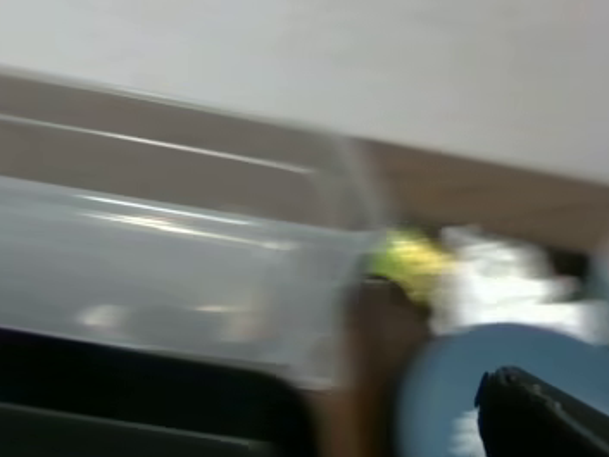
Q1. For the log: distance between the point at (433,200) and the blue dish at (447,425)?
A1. approx. 28.4 centimeters

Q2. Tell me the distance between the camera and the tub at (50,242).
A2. approx. 24.3 centimeters

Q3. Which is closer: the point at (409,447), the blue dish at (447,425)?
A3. the point at (409,447)

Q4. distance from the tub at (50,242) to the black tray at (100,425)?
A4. approx. 9.0 centimeters

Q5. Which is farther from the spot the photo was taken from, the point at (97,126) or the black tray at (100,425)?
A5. the point at (97,126)

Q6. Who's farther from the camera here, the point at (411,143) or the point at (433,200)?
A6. the point at (411,143)

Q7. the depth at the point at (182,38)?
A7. approx. 55.9 centimeters

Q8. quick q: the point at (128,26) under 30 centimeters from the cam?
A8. no

